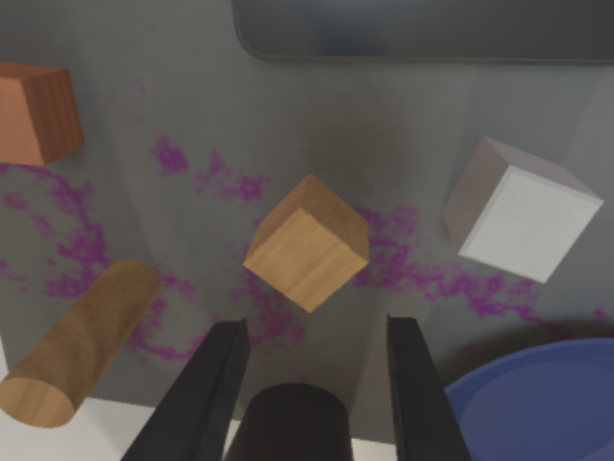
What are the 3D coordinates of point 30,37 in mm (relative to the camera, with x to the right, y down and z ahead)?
(-87, -62, 147)

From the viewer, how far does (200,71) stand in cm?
14.5

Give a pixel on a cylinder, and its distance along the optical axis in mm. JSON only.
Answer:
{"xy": [77, 347], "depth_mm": 145}

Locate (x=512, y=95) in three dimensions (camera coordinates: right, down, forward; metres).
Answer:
(0.071, -0.046, 0.135)

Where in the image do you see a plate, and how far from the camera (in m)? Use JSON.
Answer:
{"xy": [589, 433], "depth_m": 0.206}

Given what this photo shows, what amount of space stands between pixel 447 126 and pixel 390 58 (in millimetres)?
33

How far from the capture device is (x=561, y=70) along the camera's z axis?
12.9 centimetres

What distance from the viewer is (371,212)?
16.3cm

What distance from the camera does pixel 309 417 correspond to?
0.195 meters

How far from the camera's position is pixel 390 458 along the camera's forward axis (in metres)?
0.242

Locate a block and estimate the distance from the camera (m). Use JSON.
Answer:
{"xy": [516, 211], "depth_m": 0.120}

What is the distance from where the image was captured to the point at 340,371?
207 mm

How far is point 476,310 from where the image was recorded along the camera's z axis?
0.180 meters

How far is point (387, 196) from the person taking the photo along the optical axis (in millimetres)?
159

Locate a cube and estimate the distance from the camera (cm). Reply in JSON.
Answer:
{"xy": [309, 245], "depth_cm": 13.8}
